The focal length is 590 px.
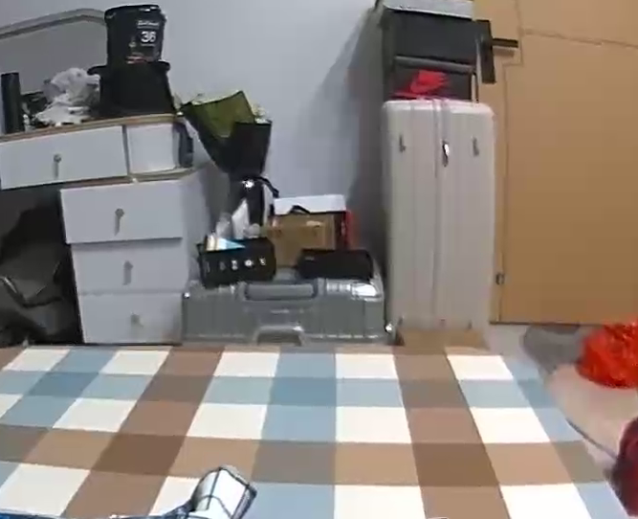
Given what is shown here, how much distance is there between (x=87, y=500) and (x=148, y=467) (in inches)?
2.45

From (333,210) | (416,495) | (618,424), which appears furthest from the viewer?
(333,210)

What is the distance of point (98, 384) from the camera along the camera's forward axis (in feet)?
1.942

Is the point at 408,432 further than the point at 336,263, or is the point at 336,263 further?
the point at 336,263

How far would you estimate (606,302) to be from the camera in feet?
6.494

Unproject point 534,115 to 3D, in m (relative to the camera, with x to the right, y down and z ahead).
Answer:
(0.732, -0.483, 1.858)

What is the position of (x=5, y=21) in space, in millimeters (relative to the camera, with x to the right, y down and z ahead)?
(-1054, -905, 1818)

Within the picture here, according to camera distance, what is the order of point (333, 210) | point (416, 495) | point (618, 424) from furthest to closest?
point (333, 210) → point (618, 424) → point (416, 495)

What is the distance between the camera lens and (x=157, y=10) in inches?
57.74

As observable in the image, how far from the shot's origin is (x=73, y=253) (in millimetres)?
1563

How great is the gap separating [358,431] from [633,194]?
1808 millimetres

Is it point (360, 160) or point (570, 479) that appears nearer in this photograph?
point (570, 479)

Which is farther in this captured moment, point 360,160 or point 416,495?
point 360,160

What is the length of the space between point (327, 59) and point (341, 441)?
1.576 metres

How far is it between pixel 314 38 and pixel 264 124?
411mm

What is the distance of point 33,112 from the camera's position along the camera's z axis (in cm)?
158.1

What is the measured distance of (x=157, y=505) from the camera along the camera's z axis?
1.313 feet

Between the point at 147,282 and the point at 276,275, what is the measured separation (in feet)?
1.431

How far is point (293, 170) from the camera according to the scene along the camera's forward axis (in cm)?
194.1

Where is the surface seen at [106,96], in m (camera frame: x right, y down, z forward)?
(-0.559, -0.465, 1.535)

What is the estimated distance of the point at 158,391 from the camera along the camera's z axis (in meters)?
0.584

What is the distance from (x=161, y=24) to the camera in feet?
4.891

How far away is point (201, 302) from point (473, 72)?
0.938 m
